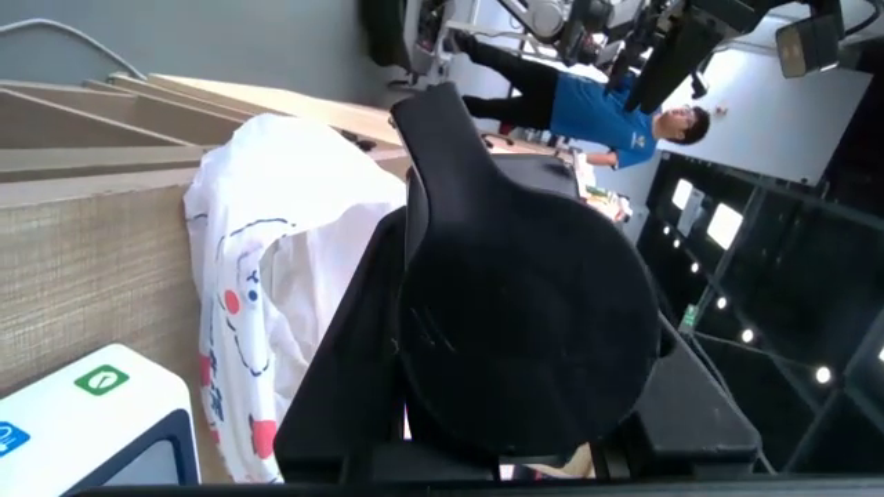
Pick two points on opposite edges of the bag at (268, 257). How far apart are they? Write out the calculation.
Physical size ≈ 22.0 cm
Endpoints: (203, 403), (327, 126)
Size in the image = sqrt((327 - 203)^2 + (403 - 126)^2) = 303 px
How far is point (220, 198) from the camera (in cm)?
26.0
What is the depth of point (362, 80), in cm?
194.8
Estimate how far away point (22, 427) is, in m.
0.188
